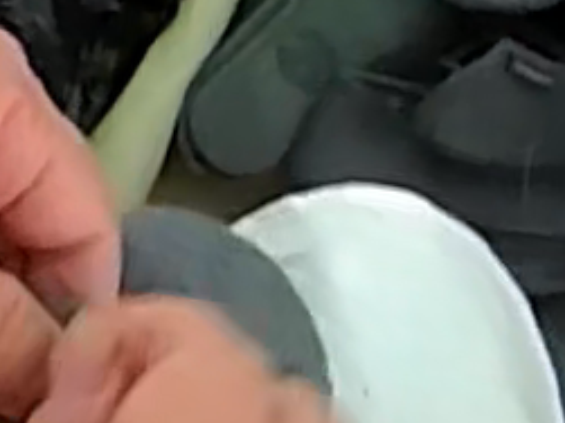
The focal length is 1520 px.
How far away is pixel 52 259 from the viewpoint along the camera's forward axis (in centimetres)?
32.4

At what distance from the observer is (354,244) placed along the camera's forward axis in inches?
15.47

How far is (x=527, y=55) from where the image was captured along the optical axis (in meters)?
0.807

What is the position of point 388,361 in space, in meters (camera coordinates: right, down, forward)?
(0.026, 0.037, 0.381)

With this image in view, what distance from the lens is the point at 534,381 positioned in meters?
0.411

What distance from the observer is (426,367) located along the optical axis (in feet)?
1.270

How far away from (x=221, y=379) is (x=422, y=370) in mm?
121

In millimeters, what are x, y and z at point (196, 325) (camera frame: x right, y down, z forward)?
(-16, 21, 283)

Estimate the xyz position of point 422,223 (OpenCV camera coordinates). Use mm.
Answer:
(37, 3, 409)

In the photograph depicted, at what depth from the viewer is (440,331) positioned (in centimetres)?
39.5

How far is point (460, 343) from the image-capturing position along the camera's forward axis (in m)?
0.397

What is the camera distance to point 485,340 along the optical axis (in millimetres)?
403

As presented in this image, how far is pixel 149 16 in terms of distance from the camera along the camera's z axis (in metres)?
0.814

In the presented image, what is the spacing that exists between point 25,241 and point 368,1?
1.881 ft
